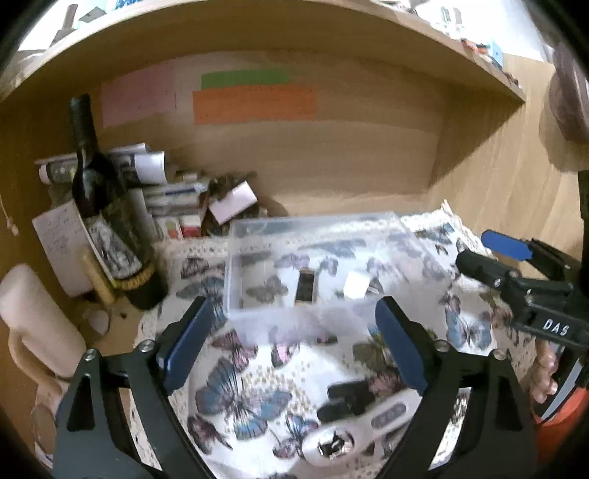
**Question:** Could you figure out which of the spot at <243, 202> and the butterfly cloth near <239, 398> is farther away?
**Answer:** spot at <243, 202>

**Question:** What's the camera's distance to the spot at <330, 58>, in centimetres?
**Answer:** 29.1

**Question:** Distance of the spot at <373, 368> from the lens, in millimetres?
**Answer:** 210

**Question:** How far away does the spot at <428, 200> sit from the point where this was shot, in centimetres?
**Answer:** 50.0

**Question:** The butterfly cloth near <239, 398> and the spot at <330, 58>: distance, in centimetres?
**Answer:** 49.1

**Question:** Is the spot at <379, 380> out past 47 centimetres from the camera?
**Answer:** No.

